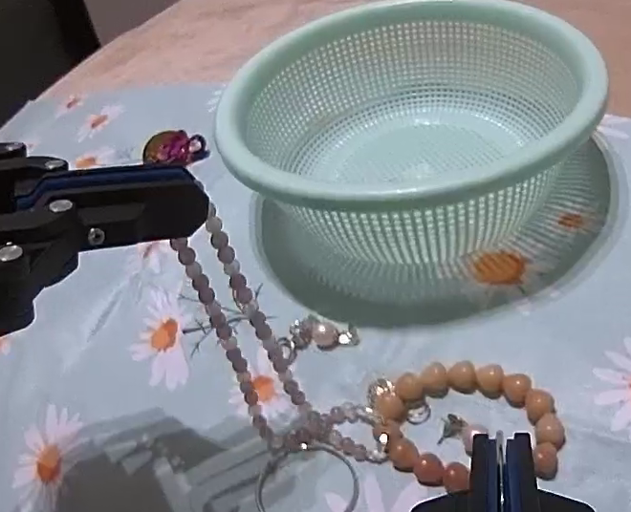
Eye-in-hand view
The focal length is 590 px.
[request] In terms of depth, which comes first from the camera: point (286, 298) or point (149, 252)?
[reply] Point (286, 298)
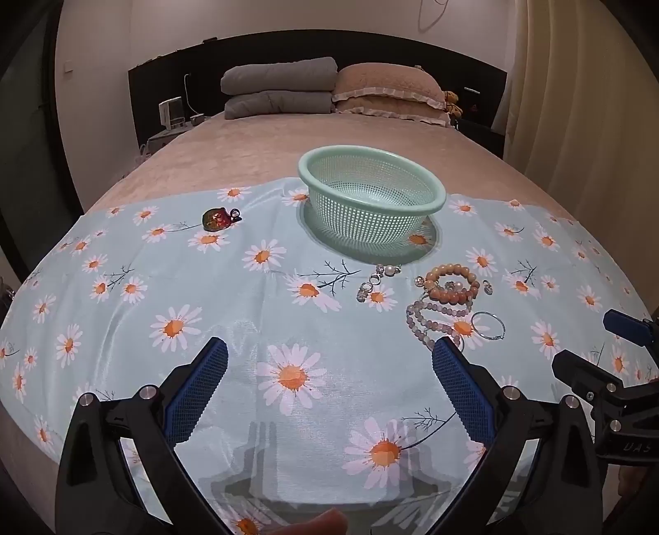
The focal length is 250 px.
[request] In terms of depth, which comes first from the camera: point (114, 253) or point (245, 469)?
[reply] Point (245, 469)
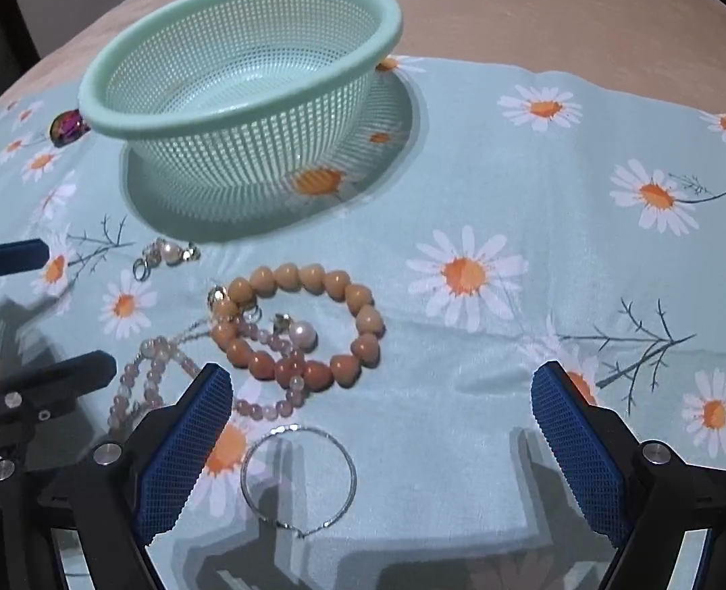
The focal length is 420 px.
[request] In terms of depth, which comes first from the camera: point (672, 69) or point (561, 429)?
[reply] Point (561, 429)
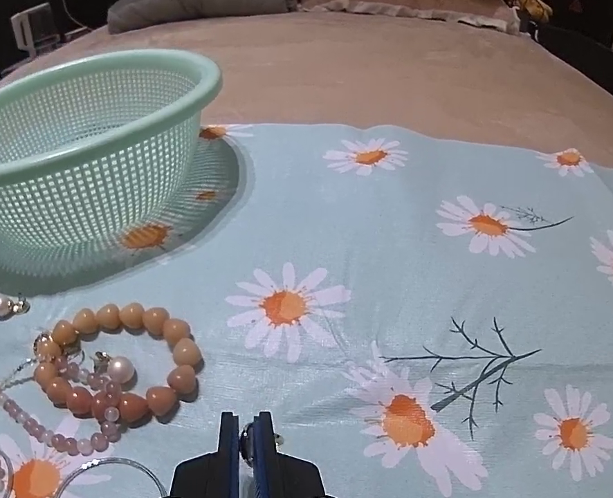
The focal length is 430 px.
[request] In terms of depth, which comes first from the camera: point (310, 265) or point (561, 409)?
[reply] Point (561, 409)
